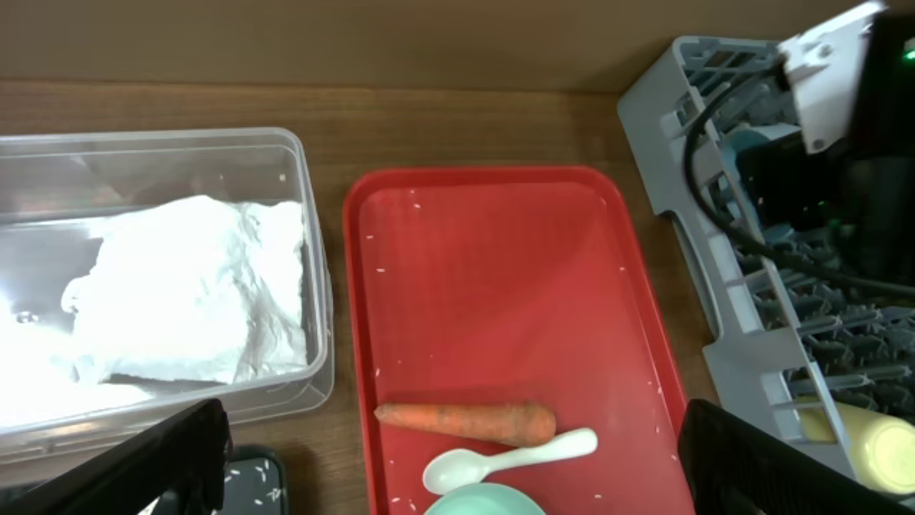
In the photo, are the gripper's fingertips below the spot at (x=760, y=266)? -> Yes.
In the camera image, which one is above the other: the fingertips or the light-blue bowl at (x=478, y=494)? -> In the camera image, the fingertips are above the light-blue bowl at (x=478, y=494).
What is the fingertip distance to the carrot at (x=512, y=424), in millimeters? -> Close to 294 mm.
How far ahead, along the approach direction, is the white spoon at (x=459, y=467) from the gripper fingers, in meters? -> 0.188 m in the pointing direction.
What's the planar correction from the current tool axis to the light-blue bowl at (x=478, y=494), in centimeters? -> It's 1.5 cm to the right and 24.3 cm down.
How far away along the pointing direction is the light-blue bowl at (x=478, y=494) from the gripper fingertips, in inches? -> About 6.5 in along the axis.
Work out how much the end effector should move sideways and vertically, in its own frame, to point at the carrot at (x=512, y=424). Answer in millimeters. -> The in-plane displacement from the gripper axis to the carrot at (x=512, y=424) amounts to 43 mm to the right and 208 mm down.
